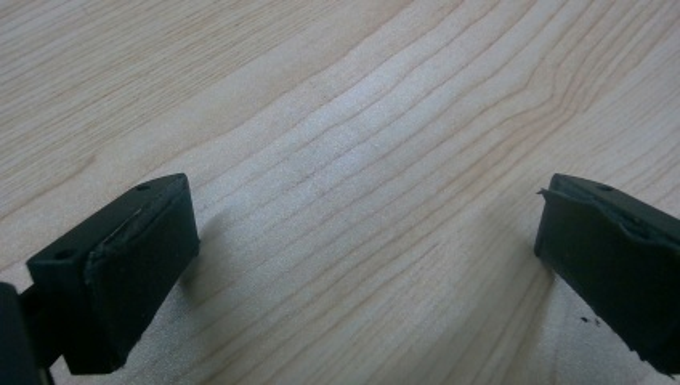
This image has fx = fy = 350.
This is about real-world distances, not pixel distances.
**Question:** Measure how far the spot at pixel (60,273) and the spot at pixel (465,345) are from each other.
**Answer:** 88 mm

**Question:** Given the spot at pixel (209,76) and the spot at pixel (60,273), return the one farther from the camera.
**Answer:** The spot at pixel (209,76)

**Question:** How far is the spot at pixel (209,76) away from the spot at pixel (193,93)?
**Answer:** 8 mm

